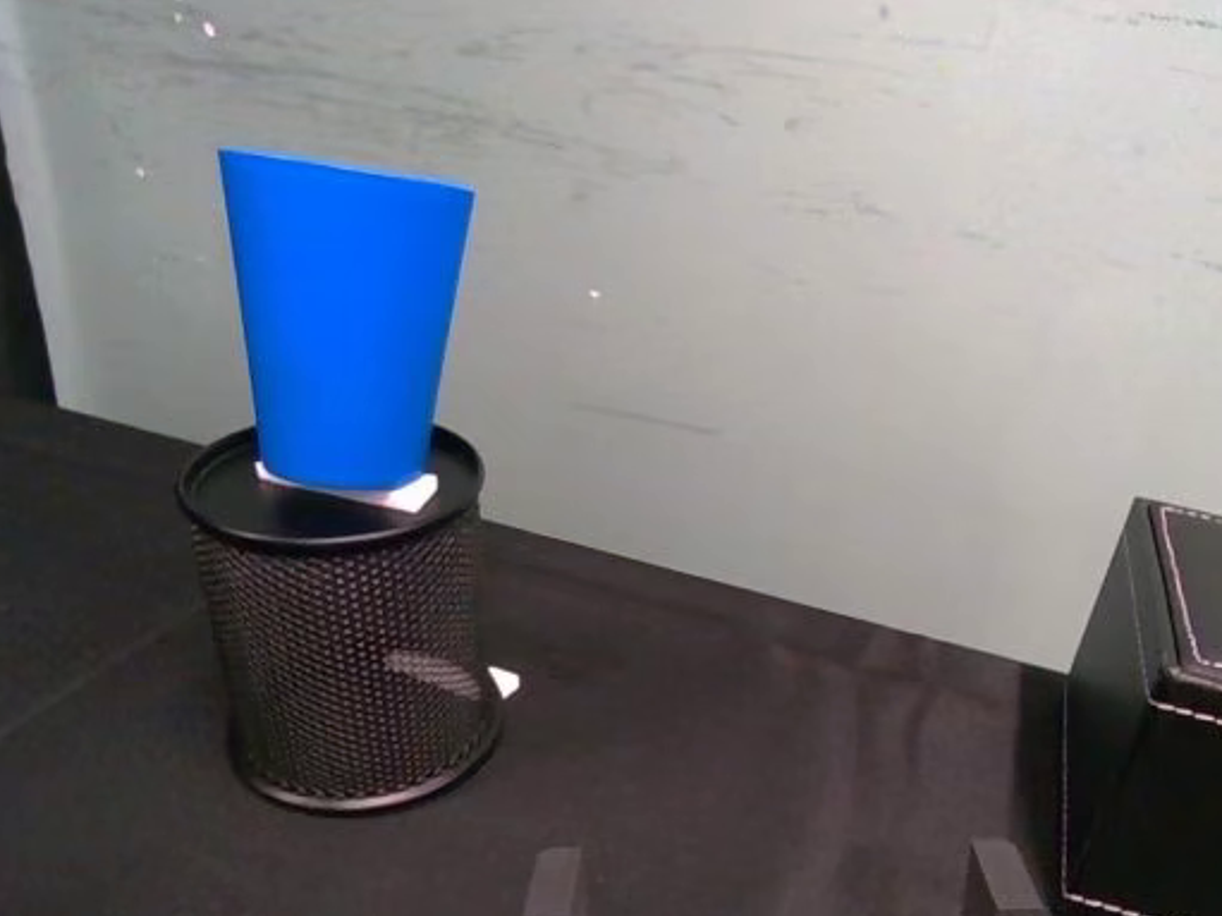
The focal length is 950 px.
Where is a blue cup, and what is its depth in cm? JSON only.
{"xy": [350, 254], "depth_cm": 22.3}
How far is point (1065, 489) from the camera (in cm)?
67.6
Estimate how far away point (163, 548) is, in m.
0.408
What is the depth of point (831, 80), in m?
0.599
